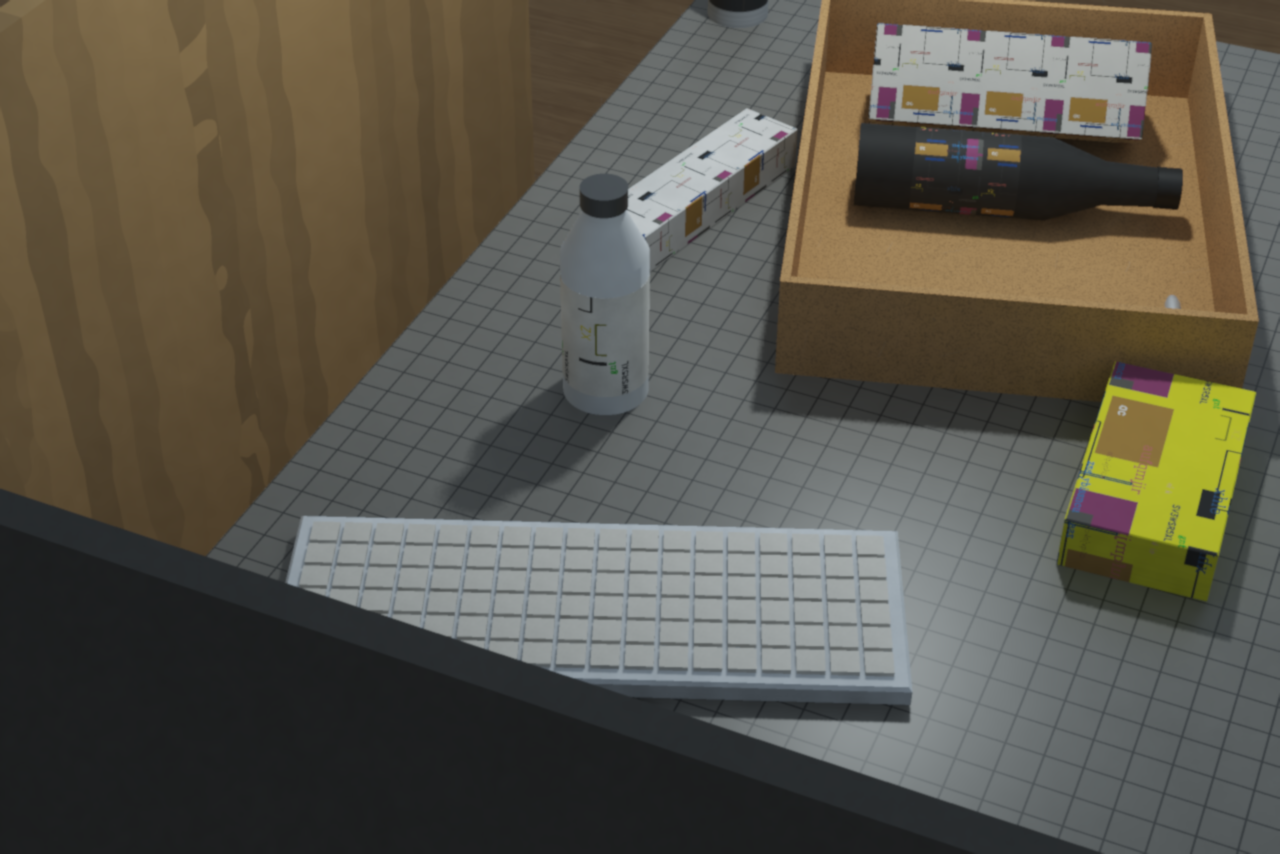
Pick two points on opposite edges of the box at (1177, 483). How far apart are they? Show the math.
True size ≈ 8.9 cm
Endpoints: (1083, 460), (1231, 497)
Size in pixels = √((1231 − 1083)² + (497 − 460)²) = 153 px
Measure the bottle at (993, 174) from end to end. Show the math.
True size ≈ 23.1 cm
Endpoints: (857, 164), (1181, 189)
Size in pixels = √((1181 − 857)² + (189 − 164)²) = 325 px
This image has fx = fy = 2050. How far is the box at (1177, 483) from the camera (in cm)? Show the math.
Depth = focal length × true size ÷ size in pixels = 2050 × 8.9 ÷ 153 = 119.2 cm
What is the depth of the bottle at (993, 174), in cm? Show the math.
Depth = focal length × true size ÷ size in pixels = 2050 × 23.1 ÷ 325 = 145.7 cm
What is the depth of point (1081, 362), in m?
1.321
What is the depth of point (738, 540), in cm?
121.1
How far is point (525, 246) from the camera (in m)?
1.473
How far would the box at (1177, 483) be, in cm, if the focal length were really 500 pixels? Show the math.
Depth = focal length × true size ÷ size in pixels = 500 × 8.9 ÷ 153 = 29.1 cm
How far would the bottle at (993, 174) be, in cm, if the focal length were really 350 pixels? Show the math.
Depth = focal length × true size ÷ size in pixels = 350 × 23.1 ÷ 325 = 24.9 cm
